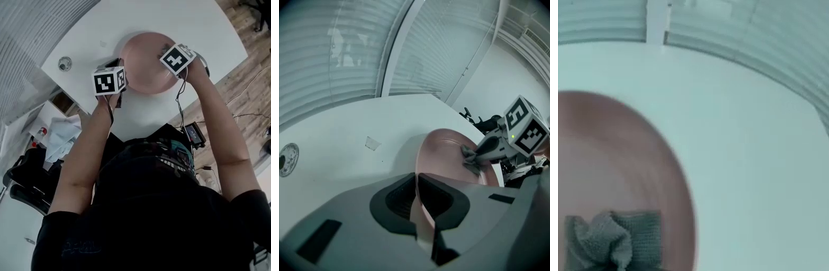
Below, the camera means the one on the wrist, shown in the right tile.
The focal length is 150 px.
Is the spot at pixel column 631, row 175 further away from the camera than the spot at pixel column 628, row 262?
Yep.
Estimate depth: the grey cloth near column 617, row 239.
0.077 metres.
Order the spot at pixel column 718, row 207 and the spot at pixel column 694, row 49 by distance to the camera: which is closest?
The spot at pixel column 718, row 207.
From this vantage point, how far off is the spot at pixel column 752, row 97?
0.266 metres.
